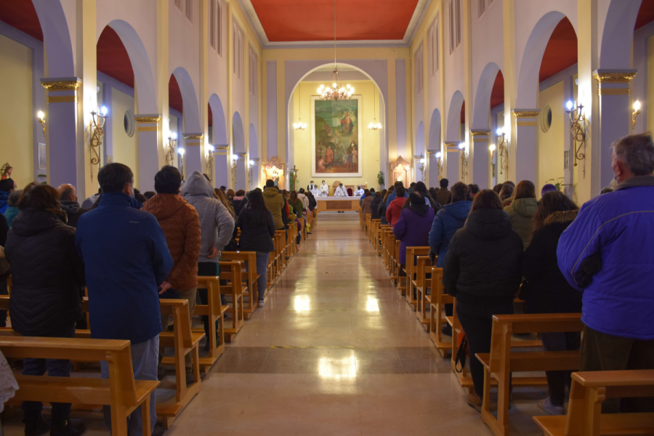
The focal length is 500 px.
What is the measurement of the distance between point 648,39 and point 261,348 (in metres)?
12.7

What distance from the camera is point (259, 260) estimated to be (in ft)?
22.6

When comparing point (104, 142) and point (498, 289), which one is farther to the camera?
point (104, 142)

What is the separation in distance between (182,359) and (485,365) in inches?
83.7

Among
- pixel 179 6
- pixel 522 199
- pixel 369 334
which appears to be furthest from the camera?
pixel 179 6

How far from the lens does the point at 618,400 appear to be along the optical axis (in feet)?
8.25

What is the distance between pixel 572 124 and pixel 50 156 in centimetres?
830

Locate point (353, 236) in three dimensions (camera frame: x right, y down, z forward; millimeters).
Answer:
(846, 591, 16000)

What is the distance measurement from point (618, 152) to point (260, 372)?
3237 mm

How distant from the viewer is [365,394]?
12.7 ft

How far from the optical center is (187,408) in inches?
143

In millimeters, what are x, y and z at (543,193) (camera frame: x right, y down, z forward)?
(1672, -188, 3869)

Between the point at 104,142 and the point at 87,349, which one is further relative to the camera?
the point at 104,142

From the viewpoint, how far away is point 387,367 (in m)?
4.46

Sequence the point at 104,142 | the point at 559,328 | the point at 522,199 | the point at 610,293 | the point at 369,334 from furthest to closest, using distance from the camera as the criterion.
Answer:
the point at 104,142
the point at 369,334
the point at 522,199
the point at 559,328
the point at 610,293

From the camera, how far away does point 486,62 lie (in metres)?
12.5

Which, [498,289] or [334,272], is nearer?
[498,289]

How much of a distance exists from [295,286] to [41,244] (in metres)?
5.47

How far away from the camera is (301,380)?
4164 mm

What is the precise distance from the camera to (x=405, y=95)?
901 inches

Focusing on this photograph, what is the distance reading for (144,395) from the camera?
2.70 metres

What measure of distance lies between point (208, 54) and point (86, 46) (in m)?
7.14

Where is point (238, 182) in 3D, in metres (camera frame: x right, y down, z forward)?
(-3.52, -1.41, 20.03)
